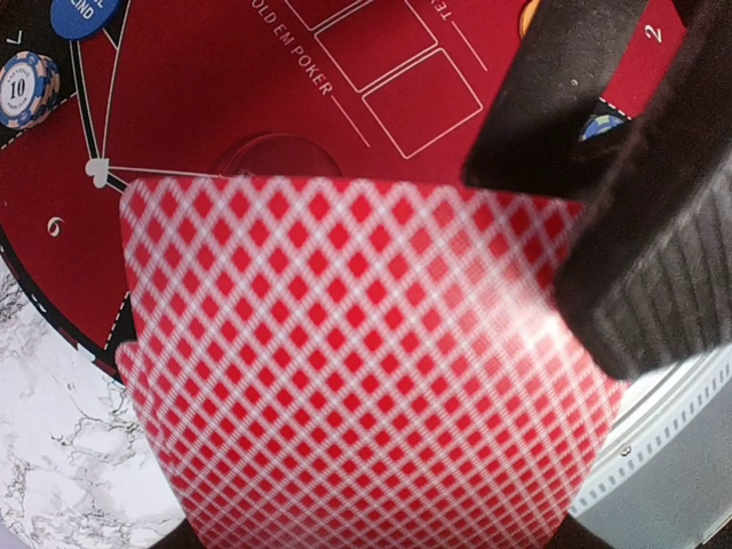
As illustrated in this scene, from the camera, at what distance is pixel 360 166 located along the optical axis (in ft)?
0.551

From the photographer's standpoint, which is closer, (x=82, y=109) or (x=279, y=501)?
(x=279, y=501)

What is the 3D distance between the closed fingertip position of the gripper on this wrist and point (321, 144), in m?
0.136

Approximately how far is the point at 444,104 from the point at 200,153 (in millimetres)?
114

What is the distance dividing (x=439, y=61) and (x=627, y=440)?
0.990ft

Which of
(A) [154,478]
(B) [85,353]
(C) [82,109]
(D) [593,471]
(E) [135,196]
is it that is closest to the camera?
(E) [135,196]

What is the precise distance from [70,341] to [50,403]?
0.214 ft

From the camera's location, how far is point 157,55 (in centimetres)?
14.2

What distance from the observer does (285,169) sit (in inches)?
6.33

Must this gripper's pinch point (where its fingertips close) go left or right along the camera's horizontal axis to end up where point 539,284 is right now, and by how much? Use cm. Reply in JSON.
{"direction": "right", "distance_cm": 1.7}

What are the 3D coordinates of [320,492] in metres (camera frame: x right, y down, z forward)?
(-0.007, 0.029, 0.049)

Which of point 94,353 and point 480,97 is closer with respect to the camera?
point 480,97

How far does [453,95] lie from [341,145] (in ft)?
0.187

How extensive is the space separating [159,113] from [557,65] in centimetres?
17.4

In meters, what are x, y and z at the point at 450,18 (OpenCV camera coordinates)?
(0.036, -0.123, 0.150)

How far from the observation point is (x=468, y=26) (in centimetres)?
15.1

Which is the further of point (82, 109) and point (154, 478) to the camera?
point (154, 478)

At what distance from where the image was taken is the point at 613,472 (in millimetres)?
258

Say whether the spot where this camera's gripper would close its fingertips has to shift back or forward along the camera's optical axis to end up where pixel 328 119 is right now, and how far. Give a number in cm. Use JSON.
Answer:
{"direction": "forward", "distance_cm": 6.8}

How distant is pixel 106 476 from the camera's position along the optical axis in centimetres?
21.4

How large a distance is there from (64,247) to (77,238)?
0.011m

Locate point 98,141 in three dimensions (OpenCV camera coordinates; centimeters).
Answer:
(-13.7, -7.0, 15.1)

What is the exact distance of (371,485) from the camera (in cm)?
4.8

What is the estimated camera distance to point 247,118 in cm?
15.7

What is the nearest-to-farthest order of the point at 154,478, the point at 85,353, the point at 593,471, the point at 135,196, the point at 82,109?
the point at 135,196 → the point at 82,109 → the point at 85,353 → the point at 154,478 → the point at 593,471

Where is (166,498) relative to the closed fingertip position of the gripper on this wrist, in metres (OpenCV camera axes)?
(-0.151, 0.103, 0.130)

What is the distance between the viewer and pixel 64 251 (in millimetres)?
164
